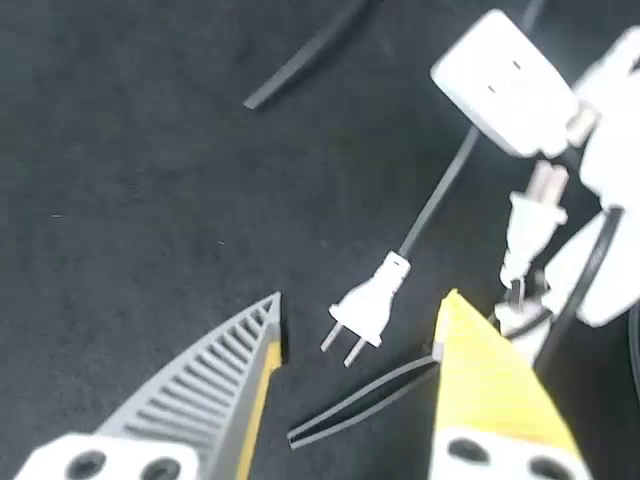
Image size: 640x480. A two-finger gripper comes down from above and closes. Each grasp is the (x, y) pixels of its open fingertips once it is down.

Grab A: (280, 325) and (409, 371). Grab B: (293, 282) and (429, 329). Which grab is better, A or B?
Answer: B

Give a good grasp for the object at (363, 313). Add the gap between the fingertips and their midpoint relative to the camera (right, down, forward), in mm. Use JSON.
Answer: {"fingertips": [[297, 281], [427, 331]], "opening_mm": 61, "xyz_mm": [23, 32, 201]}

